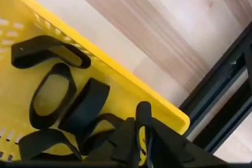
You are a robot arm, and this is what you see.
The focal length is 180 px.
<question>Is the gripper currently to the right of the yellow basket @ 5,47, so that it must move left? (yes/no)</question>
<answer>yes</answer>
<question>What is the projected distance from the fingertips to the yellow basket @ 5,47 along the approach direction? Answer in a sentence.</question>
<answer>To be level with the yellow basket @ 5,47, the gripper must still advance 38 millimeters.</answer>
